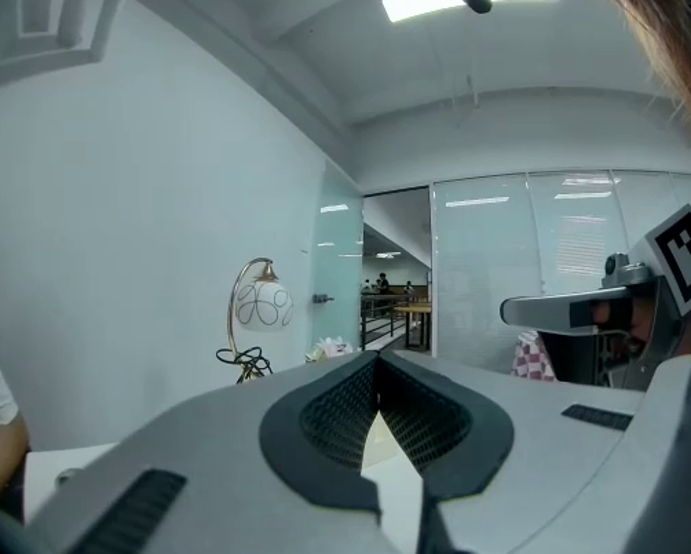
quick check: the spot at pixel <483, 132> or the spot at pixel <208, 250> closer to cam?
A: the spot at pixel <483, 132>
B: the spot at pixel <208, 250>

B

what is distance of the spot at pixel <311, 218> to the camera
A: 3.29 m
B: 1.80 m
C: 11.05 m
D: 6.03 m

B

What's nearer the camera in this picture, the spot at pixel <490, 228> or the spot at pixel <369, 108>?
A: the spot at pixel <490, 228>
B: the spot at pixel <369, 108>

A

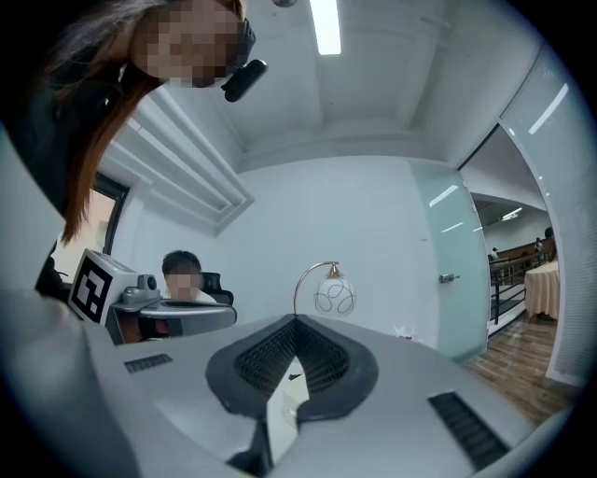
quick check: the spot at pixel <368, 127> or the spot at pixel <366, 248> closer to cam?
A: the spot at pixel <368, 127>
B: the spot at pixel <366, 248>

B

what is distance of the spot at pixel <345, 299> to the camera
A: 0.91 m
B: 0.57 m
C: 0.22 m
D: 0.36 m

D

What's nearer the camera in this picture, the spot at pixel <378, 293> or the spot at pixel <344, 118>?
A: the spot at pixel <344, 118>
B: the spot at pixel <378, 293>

B

